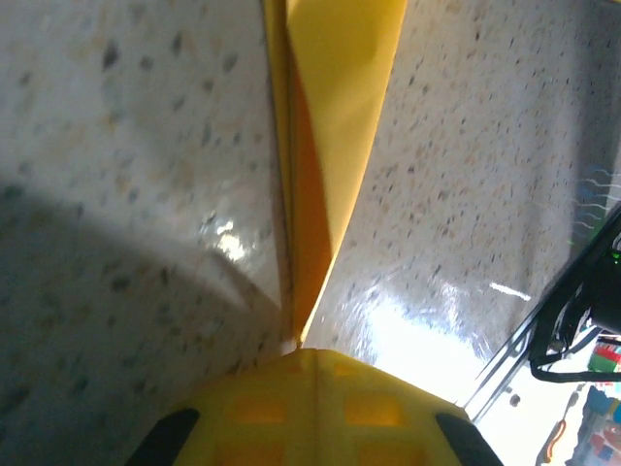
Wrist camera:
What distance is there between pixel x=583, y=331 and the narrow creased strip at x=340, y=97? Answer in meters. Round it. Approx. 0.36 metres.
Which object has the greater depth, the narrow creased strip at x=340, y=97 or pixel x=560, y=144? Pixel x=560, y=144.
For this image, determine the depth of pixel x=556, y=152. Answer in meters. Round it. Approx. 0.18 metres.
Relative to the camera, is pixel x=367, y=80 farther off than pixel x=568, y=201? No.
